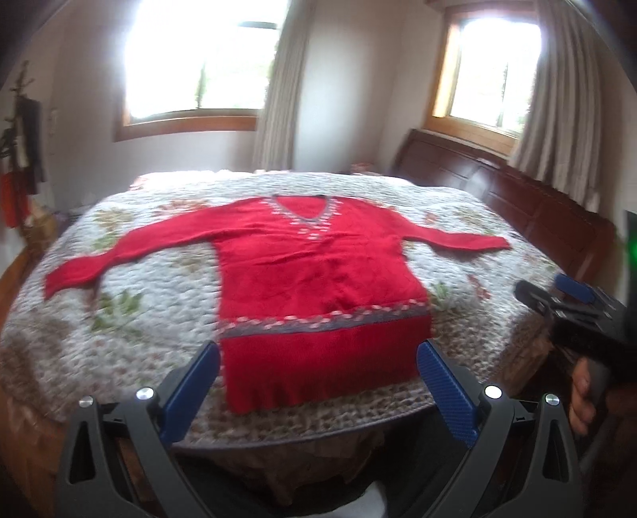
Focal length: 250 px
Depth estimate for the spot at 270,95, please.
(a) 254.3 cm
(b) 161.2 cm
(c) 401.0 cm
b
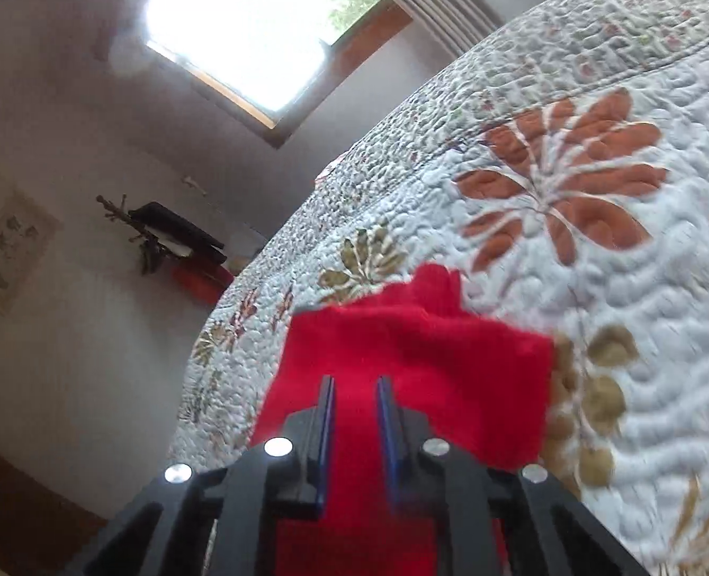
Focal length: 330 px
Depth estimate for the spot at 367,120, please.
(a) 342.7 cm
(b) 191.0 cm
b
